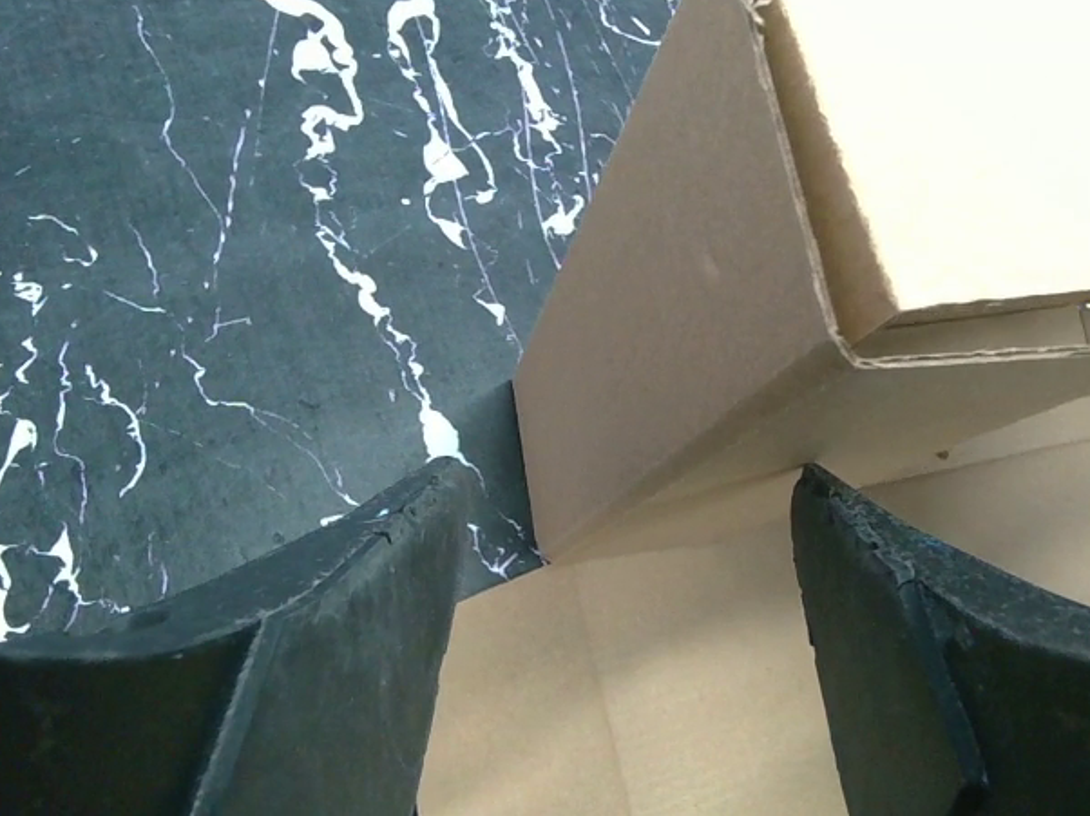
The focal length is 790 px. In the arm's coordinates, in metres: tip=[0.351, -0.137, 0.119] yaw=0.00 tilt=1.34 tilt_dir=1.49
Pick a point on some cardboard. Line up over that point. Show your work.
Cardboard: at (853, 210)
Spot straight below the gripper: (627, 482)
Gap right in the picture ≈ 0.002 m
Gap up in the picture ≈ 0.008 m
Picture right, in the arm's axes = (cos(yaw), sin(yaw)) = (cos(0.00), sin(0.00)) = (1.000, 0.000)
Picture up, in the arm's axes = (-sin(yaw), cos(yaw)) = (0.000, 1.000)
Move = gap right * picture right + gap up * picture up = 0.002 * (1.000, 0.000) + 0.008 * (0.000, 1.000) = (0.002, 0.008) m
Goal = tip + move = (0.351, -0.137) + (0.002, 0.008) = (0.353, -0.129) m
Distance to move = sqrt(0.002^2 + 0.008^2) = 0.008 m
Already lined up (within 0.02 m)? 0.008 < 0.02, so yes
